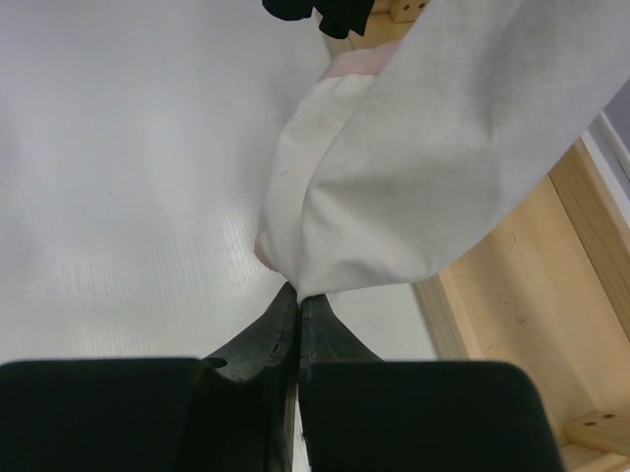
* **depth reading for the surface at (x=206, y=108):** 16.5 inches
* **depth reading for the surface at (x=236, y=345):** 3.4 inches
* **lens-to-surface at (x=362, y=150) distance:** 5.4 inches
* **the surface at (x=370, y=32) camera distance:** 19.3 inches
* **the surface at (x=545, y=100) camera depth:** 4.7 inches
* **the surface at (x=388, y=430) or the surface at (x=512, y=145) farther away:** the surface at (x=512, y=145)
